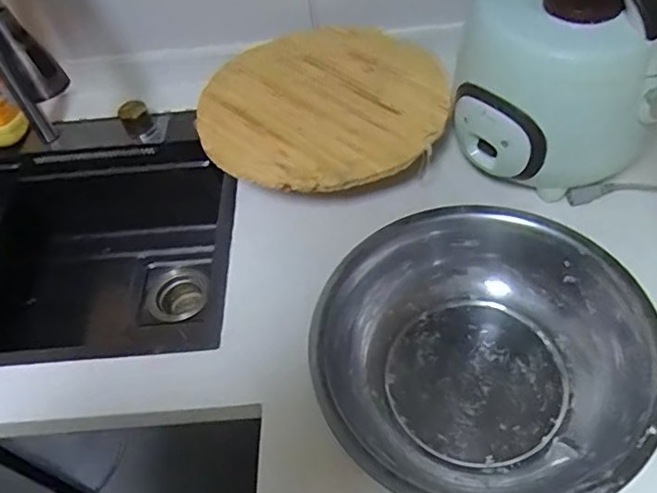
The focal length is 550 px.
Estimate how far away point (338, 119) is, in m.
0.724
